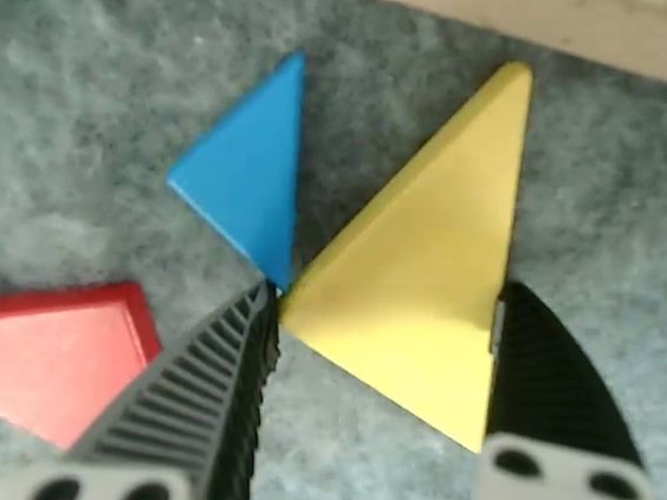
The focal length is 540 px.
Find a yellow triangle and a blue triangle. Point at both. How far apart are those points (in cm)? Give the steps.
Yellow triangle: at (423, 285), depth ≈ 11.0 cm
Blue triangle: at (245, 180), depth ≈ 9.9 cm
Offset across the image ≈ 4.1 cm
Depth offset = 11.0 − 9.9 = 1.1 cm
Total distance = √(offset across the image² + depth offset²) = √(4.1² + 1.1²) = 4.2 cm
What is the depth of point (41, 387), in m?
0.118
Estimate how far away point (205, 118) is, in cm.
10.1
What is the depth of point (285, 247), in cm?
10.7
